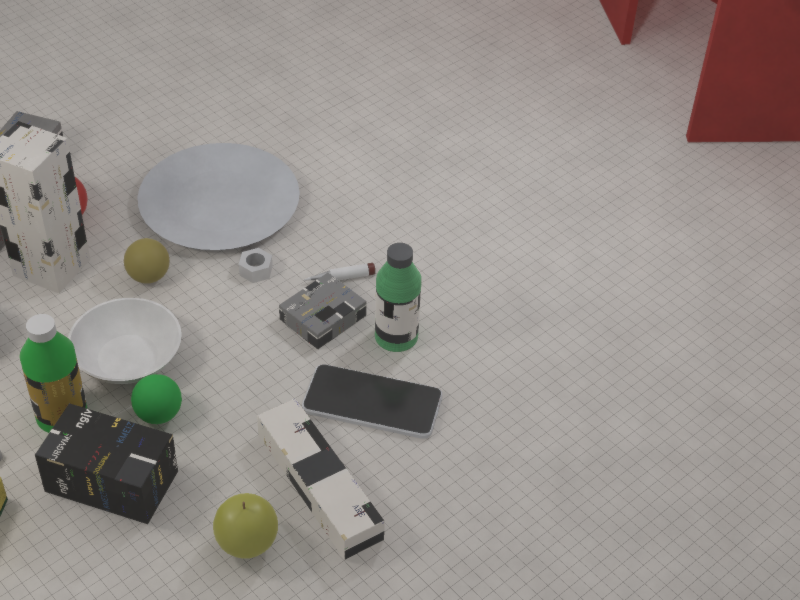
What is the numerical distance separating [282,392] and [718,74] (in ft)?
2.474

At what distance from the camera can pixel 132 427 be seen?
4.697ft

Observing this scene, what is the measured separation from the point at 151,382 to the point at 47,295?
0.251 m

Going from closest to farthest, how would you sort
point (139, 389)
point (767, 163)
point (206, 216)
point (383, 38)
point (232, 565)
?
point (232, 565), point (139, 389), point (206, 216), point (767, 163), point (383, 38)

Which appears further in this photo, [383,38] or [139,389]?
[383,38]

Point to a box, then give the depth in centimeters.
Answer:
[40,208], 155.6 centimeters

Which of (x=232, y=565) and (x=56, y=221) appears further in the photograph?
(x=56, y=221)

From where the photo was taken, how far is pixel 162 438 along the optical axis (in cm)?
142.3

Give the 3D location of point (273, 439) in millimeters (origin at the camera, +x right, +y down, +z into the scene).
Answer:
(-140, 154, 1467)

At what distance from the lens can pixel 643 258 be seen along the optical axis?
1737 mm

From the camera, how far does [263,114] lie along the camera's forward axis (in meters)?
1.920

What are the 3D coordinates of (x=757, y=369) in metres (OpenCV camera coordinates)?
(0.432, 0.084, 1.609)

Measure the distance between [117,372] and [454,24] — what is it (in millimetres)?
848

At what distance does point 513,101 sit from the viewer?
196.0 centimetres

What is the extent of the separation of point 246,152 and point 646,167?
0.559 meters

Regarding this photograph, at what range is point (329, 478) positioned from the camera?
143.1 centimetres

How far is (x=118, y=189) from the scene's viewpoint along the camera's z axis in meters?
1.798

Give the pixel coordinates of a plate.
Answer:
(218, 196)

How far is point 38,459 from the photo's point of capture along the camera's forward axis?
1407 millimetres
